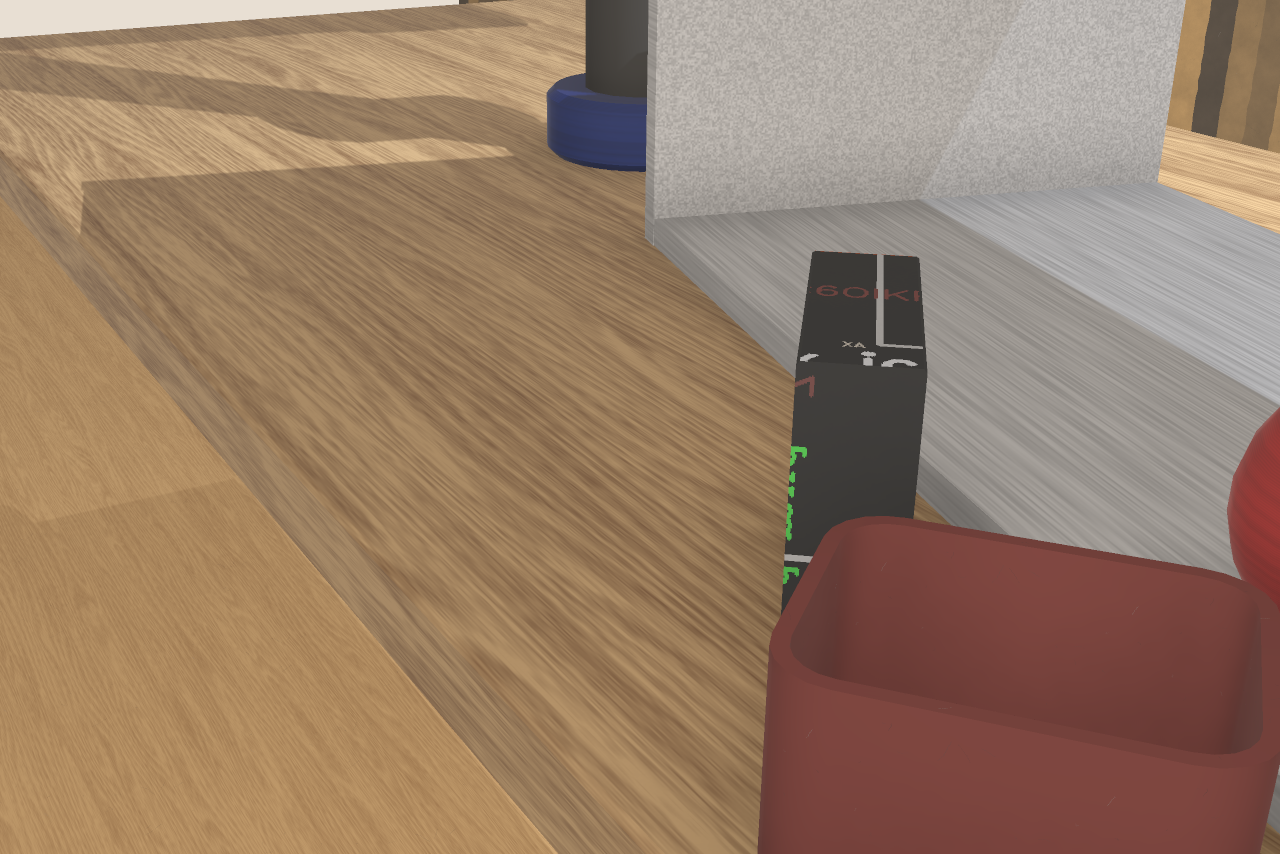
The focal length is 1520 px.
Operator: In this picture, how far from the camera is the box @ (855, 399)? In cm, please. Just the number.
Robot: 34.0
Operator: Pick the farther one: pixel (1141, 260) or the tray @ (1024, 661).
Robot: pixel (1141, 260)
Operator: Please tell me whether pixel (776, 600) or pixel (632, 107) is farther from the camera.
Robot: pixel (632, 107)
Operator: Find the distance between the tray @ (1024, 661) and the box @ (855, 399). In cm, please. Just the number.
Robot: 6.8
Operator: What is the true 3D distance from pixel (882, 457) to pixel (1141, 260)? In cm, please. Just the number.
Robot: 32.5
